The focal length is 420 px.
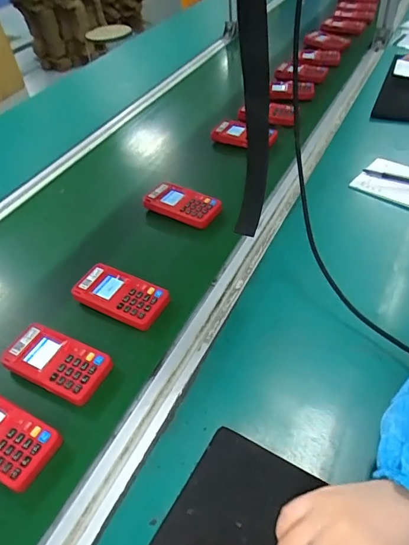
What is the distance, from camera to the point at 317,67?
1.024 meters

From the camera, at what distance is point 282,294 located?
53.4 centimetres

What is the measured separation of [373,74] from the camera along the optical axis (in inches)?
34.05

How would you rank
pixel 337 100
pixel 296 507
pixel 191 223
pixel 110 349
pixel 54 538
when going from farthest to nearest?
pixel 337 100
pixel 191 223
pixel 110 349
pixel 54 538
pixel 296 507

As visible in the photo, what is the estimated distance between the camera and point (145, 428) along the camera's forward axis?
1.402 ft

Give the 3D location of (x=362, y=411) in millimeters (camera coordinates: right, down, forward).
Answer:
(157, 138, 418)

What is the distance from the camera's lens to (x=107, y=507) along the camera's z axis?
37.9 cm

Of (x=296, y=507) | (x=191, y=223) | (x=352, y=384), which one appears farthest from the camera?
(x=191, y=223)

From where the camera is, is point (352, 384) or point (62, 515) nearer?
point (62, 515)

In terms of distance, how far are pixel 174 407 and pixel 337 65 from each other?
0.959 m

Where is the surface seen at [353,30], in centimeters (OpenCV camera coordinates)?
(40.6, -66.1, 114.8)

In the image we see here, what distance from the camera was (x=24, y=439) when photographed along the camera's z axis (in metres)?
0.418

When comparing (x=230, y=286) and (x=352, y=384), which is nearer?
(x=352, y=384)

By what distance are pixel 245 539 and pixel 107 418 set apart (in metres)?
0.190

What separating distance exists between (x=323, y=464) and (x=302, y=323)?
16.0 centimetres

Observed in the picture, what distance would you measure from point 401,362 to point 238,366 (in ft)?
0.561

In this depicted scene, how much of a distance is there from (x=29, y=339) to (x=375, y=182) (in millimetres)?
554

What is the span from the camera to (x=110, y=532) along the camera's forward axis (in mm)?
365

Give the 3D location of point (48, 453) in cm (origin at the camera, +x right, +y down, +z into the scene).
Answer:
(-15.4, 17.8, 41.6)

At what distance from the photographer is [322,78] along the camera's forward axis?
3.262ft

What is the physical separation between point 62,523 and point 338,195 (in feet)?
1.895

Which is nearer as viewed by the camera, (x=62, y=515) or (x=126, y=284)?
(x=62, y=515)

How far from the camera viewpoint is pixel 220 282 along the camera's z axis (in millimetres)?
564
